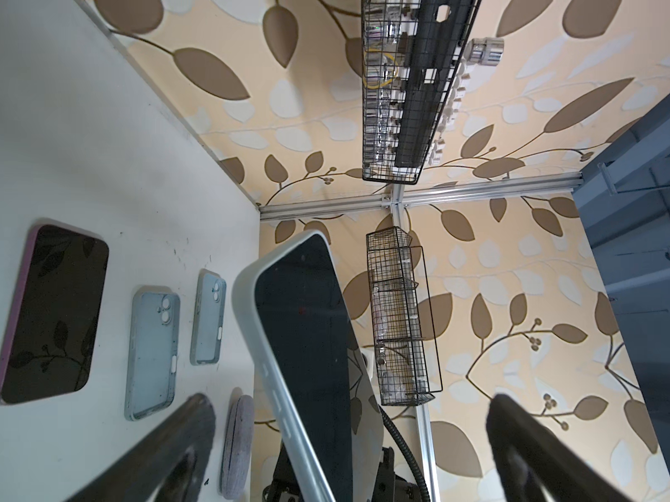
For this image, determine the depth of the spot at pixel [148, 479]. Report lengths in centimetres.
6.9 cm
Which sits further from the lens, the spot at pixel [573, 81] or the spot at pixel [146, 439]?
the spot at pixel [573, 81]
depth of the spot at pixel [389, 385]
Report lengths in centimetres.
59.0 cm
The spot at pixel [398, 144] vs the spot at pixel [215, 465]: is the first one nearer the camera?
yep
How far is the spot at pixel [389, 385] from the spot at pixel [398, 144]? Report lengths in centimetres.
45.8 cm
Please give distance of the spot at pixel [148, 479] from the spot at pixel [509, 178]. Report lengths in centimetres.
94.0 cm
